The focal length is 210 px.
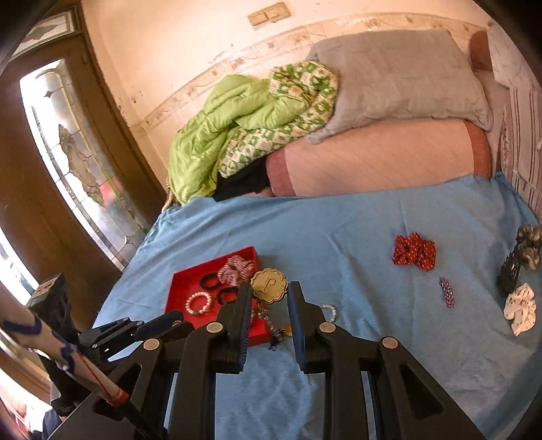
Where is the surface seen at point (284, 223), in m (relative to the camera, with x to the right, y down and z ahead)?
(0.048, -0.029, 0.587)

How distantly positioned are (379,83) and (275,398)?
76.8cm

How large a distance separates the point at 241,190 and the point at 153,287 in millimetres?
482

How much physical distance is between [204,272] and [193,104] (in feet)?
2.90

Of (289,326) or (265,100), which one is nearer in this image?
(289,326)

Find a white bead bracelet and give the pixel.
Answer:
(330,311)

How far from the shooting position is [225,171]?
782 mm

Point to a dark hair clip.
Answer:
(509, 274)

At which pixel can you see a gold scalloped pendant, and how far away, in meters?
(269, 284), 0.119 meters

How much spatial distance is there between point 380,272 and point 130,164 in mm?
1380

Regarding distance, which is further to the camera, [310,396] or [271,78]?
[271,78]

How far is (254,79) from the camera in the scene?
2.345 ft

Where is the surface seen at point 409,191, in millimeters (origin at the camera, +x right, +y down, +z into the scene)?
(407, -122, 486)

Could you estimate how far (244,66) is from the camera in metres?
0.68

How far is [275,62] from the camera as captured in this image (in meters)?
0.64

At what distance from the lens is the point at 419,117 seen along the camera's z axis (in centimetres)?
41.7

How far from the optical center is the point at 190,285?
1.669 feet

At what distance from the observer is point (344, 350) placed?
64 mm

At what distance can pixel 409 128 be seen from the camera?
0.45 meters

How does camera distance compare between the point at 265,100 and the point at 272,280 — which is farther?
the point at 265,100
